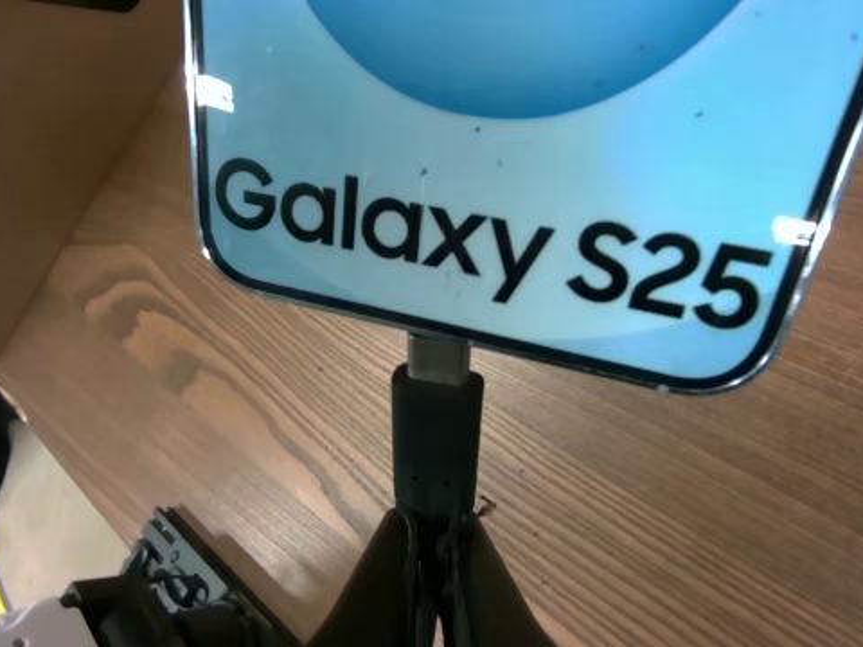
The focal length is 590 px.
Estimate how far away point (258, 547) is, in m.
0.488
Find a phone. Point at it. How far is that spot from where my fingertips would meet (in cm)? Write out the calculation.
Where the fingertips would meet: pixel (431, 536), depth ≈ 9.5 cm
Phone: pixel (533, 178), depth ≈ 5.7 cm
Ahead = object depth − fingertip depth = 5.7 − 9.5 = -3.8 cm
Right of the fingertips ≈ 1.0 cm
Down from the fingertips ≈ -4.9 cm
Total distance = √(ahead² + right² + down²) = √((-3.8)² + 1.0² + (-4.9)²) = 6.3 cm
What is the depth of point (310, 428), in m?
0.500
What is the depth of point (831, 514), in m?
0.329
